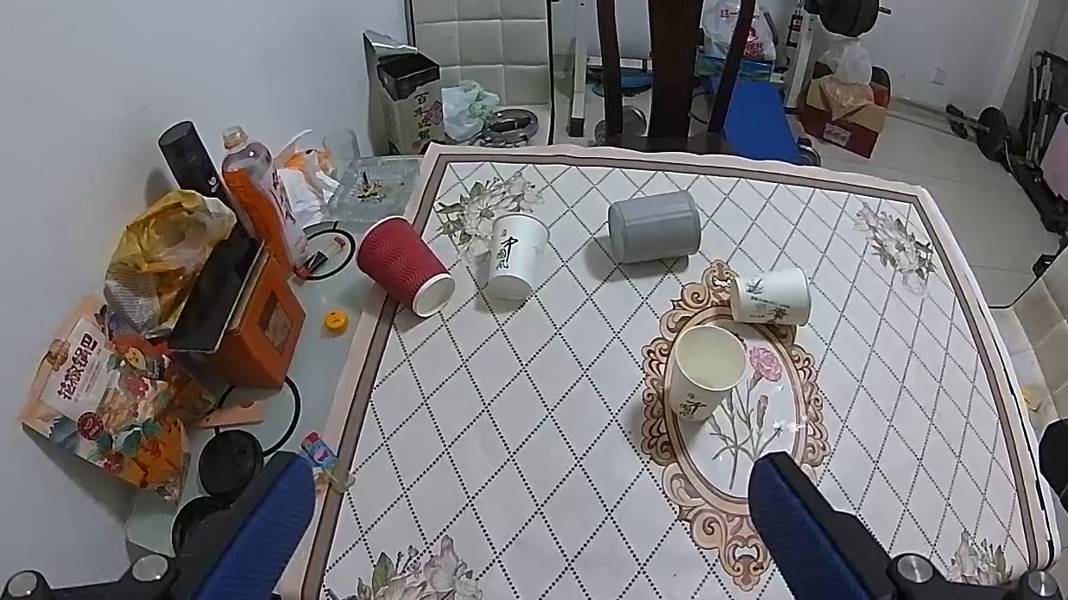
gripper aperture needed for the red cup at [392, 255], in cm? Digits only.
7.0

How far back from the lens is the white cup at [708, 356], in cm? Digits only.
48.0

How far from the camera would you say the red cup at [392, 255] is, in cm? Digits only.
59.4

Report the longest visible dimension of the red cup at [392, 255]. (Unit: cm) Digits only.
12.6

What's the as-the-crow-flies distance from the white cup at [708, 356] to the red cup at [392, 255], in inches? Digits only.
14.2

